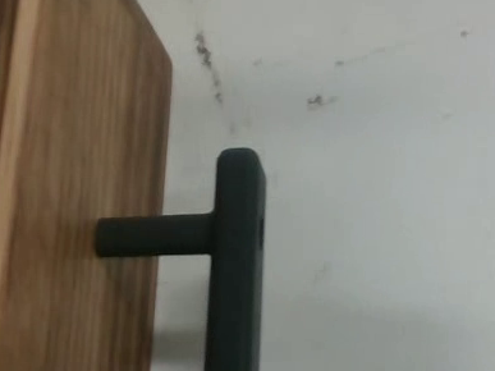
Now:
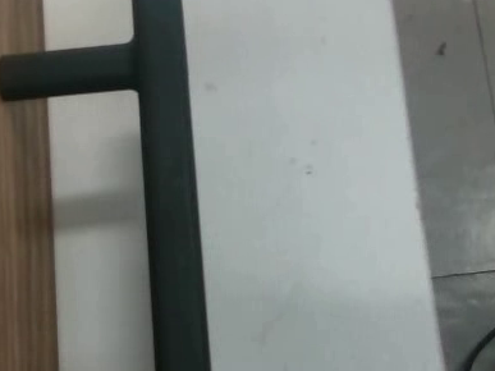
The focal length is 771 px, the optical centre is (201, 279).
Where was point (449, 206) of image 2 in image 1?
out of view
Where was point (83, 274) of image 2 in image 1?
out of view
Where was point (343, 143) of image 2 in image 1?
out of view
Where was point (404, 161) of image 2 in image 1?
out of view
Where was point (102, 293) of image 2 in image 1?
out of view
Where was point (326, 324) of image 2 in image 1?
out of view
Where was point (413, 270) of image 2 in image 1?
out of view
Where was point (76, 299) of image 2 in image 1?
out of view
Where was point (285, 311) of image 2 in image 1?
out of view
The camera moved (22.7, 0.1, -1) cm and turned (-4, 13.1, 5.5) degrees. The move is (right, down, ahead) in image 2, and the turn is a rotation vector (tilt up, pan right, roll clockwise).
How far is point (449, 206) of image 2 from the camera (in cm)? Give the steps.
Match in image 1: out of view, so can't triangulate
Depth by eye: about 87.8 cm
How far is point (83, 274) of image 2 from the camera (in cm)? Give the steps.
Match in image 1: out of view, so can't triangulate
Depth by eye: about 28.9 cm
